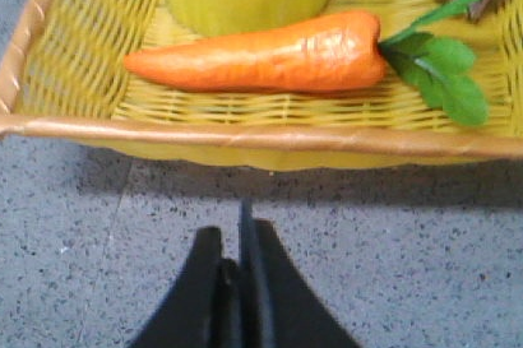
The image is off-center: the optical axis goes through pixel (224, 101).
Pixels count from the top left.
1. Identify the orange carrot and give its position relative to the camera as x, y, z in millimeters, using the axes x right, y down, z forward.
(51, -24, 317)
